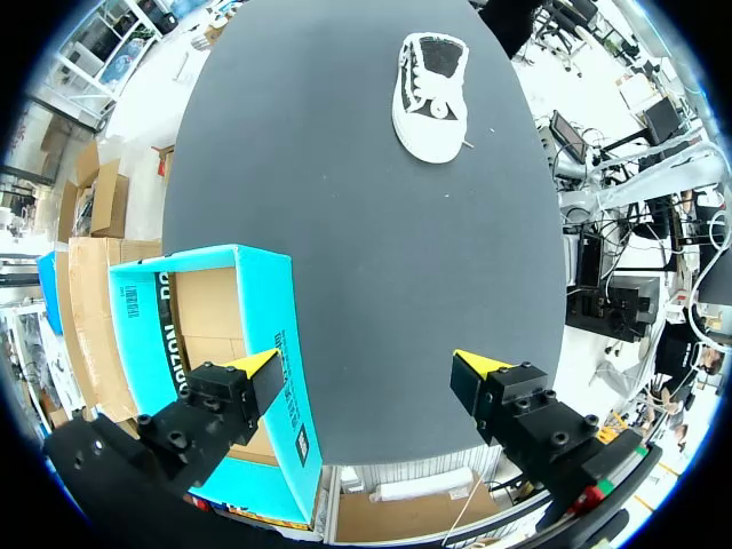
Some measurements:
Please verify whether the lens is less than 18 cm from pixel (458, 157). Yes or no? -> no
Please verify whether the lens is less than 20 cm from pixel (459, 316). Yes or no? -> no
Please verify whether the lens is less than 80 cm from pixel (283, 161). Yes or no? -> yes
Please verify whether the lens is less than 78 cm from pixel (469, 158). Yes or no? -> yes
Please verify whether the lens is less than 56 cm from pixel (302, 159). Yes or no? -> yes
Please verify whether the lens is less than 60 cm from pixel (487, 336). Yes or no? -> yes
